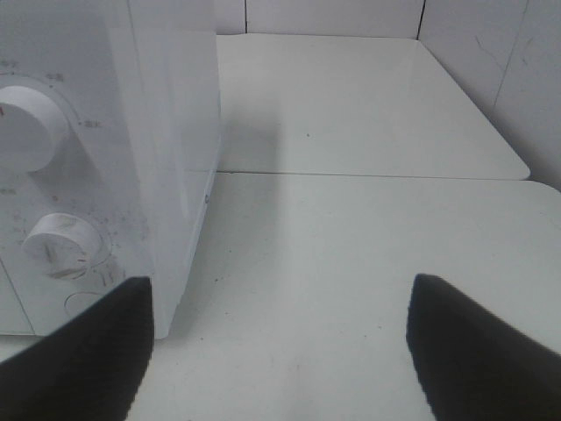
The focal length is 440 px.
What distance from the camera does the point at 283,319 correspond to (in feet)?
1.15

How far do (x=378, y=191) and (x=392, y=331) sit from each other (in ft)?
0.67

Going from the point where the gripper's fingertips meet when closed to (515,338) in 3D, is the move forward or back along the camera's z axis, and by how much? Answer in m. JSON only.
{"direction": "back", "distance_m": 0.035}

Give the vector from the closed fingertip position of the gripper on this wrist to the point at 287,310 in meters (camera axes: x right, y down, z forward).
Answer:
(0.006, 0.064, 0.239)

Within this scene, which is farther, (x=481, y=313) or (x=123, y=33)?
(x=123, y=33)

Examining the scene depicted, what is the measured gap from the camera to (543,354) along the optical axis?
0.08 meters

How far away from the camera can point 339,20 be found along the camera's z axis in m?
1.02

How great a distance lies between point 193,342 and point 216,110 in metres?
0.27

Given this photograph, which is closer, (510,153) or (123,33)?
(123,33)

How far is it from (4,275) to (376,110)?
22.84 inches

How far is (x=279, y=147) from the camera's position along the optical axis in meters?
0.59

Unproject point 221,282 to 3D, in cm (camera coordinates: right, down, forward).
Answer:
(-5.1, 7.8, 38.1)

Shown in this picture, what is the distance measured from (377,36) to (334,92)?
375 millimetres

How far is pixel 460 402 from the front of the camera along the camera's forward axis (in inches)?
3.68

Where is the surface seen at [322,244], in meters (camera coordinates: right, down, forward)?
(0.041, 0.050, 0.431)

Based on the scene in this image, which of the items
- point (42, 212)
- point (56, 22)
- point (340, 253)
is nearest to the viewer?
point (56, 22)

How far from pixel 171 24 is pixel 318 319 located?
0.799 ft

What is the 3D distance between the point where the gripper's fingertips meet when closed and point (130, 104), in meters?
0.14

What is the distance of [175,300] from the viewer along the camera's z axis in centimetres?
32.4

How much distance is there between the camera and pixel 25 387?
0.223 feet

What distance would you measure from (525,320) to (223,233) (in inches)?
10.89

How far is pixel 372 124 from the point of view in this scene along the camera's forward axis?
0.67 m

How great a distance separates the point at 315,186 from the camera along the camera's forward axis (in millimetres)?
519

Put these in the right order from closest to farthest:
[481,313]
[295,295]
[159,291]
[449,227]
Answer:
1. [481,313]
2. [159,291]
3. [295,295]
4. [449,227]

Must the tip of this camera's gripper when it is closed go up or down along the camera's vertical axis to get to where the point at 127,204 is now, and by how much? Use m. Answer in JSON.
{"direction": "up", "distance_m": 0.025}

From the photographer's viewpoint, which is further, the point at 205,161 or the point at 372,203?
the point at 372,203

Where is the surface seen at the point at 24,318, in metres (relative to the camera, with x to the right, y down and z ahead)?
(-0.173, 0.085, 0.299)
